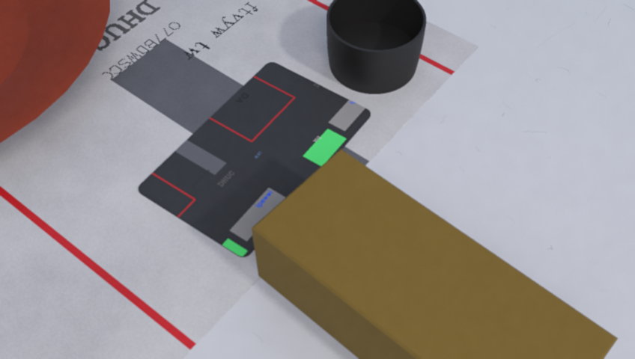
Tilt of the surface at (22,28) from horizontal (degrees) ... 0 degrees
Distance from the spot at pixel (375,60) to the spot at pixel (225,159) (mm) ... 72 millimetres
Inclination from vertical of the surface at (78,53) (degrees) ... 70 degrees
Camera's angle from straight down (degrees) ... 37 degrees
